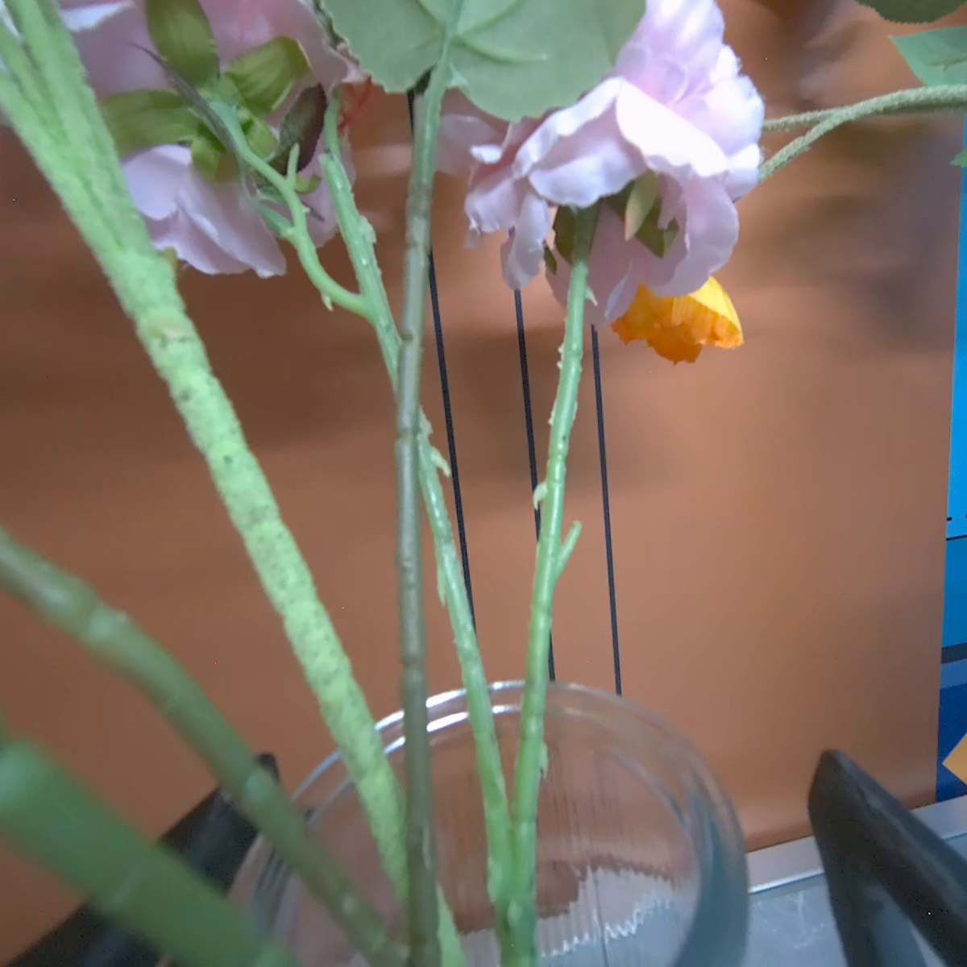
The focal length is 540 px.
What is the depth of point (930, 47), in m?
0.190
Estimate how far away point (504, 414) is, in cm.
25.7
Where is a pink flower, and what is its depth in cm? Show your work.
Pixel: (666, 122)
Endpoints: (507, 229), (761, 100)
Size in the image = √((761 - 507)² + (229 - 100)²) = 285 px
Real size ≈ 5.8 cm
Distance from the camera = focal length · real size / size in the image = 540 · 5.8 / 285 = 11.0 cm
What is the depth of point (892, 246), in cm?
28.1
